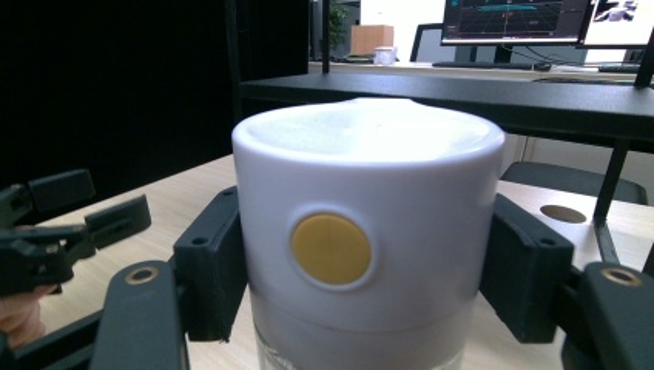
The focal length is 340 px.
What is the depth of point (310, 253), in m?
0.060
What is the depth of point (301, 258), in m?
0.062
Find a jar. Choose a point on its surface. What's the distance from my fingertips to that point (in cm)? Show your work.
Where the fingertips would meet: at (352, 204), depth: about 11.2 cm
Jar: at (369, 178), depth: about 5.4 cm
Ahead = object depth - fingertip depth = 5.4 - 11.2 = -5.8 cm
Right of the fingertips: about -0.2 cm
Down from the fingertips: about -0.8 cm
Straight-line distance = sqrt(ahead^2 + right^2 + down^2) = sqrt((-5.8)^2 + (-0.2)^2 + (-0.8)^2) = 5.9 cm
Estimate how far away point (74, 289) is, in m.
0.358
